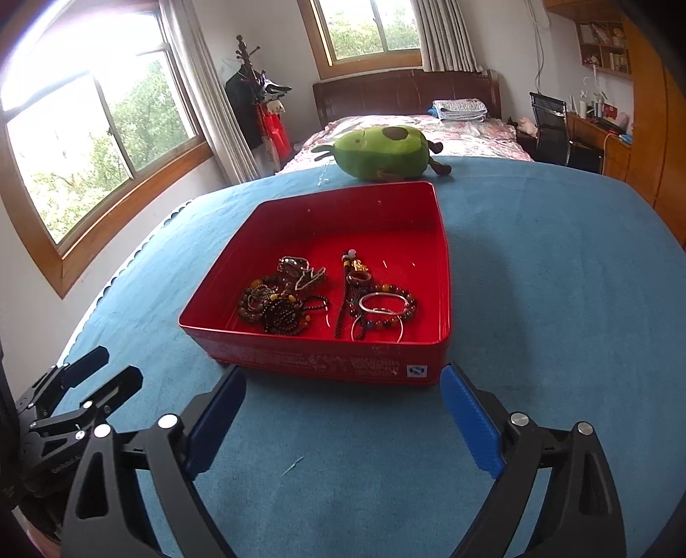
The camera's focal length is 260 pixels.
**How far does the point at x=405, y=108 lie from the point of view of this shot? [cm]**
200.2 cm

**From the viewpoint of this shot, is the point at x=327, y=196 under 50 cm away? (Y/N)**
Y

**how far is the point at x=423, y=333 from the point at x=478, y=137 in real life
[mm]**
1989 mm

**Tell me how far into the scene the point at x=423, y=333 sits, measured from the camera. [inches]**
9.2 in

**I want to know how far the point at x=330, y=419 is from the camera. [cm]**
19.9 cm

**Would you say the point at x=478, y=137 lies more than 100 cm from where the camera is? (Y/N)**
Y

